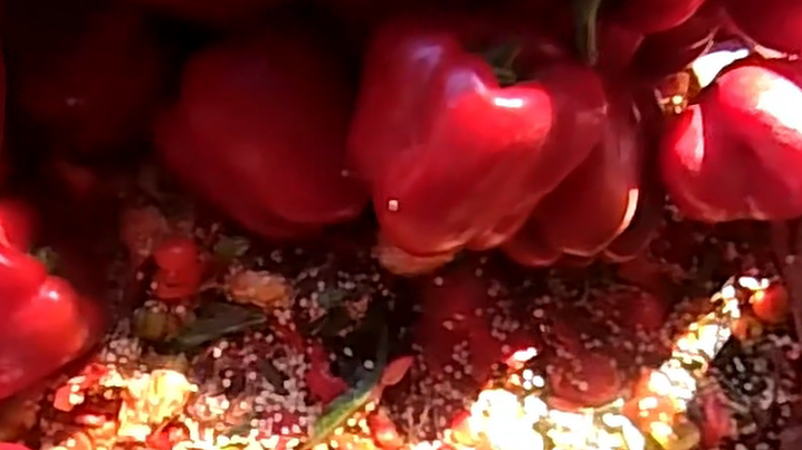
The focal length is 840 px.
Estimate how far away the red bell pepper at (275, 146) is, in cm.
39.4
